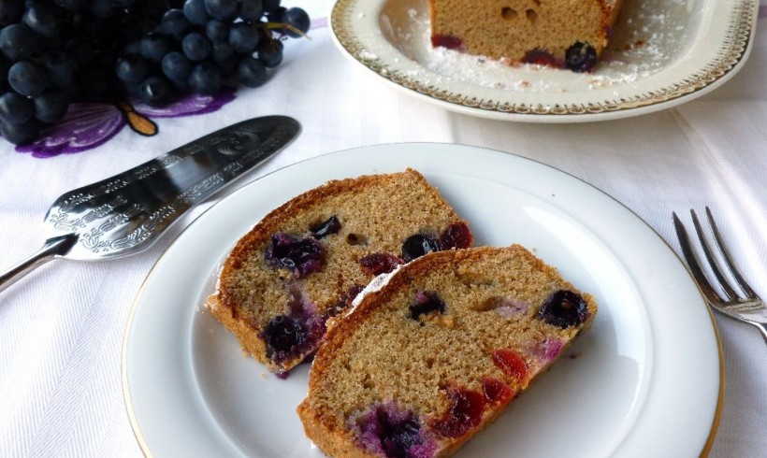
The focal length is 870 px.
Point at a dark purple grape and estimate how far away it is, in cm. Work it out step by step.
Pixel: (295, 254)
Edge pixels: (267, 249), (324, 259)
Size in the image = √((324 - 267)² + (259 - 249)²) = 58 px
Actual size ≈ 2.1 cm
Depth = focal length × actual size / size in the image = 870 × 2.1 / 58 = 31.5 cm
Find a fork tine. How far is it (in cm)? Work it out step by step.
Pixel: (694, 263)
Edge pixels: (672, 212), (713, 304)
Size in the image = √((713 - 672)² + (304 - 212)²) = 101 px
Actual size ≈ 3.6 cm
Depth = focal length × actual size / size in the image = 870 × 3.6 / 101 = 31.0 cm
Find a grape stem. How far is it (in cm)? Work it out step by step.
Pixel: (286, 27)
Edge pixels: (267, 22), (311, 36)
Size in the image = √((311 - 267)² + (36 - 22)²) = 46 px
Actual size ≈ 2.3 cm
Depth = focal length × actual size / size in the image = 870 × 2.3 / 46 = 43.5 cm
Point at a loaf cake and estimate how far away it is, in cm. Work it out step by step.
Pixel: (326, 259)
Edge pixels: (224, 324), (437, 190)
Size in the image = √((437 - 224)² + (324 - 190)²) = 252 px
Actual size ≈ 9.0 cm
Depth = focal length × actual size / size in the image = 870 × 9.0 / 252 = 31.1 cm
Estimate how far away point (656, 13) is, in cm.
47.8
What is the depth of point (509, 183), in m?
0.336
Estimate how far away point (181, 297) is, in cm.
29.9
